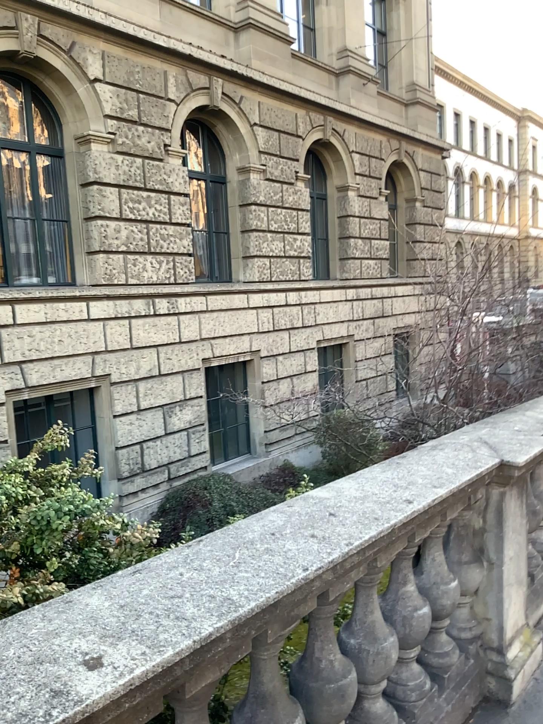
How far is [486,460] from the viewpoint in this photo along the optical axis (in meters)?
2.09

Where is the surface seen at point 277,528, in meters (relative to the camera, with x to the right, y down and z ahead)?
(0.02, 0.45, 1.54)

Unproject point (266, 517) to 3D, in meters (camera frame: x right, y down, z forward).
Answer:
(-0.01, 0.44, 1.61)

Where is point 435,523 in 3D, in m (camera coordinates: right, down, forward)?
(0.61, 0.62, 2.20)

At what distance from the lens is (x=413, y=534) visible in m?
2.09

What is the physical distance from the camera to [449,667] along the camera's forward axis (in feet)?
7.58

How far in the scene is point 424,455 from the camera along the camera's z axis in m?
2.34

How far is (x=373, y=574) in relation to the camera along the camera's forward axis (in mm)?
1883

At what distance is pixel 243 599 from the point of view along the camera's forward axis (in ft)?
3.90

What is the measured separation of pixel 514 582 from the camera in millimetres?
2539

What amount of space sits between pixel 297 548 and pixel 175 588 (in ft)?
1.10

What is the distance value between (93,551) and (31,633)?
104cm

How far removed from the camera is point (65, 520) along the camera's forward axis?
1.94m

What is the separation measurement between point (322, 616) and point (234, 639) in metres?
0.45

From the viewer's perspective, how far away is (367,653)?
188cm
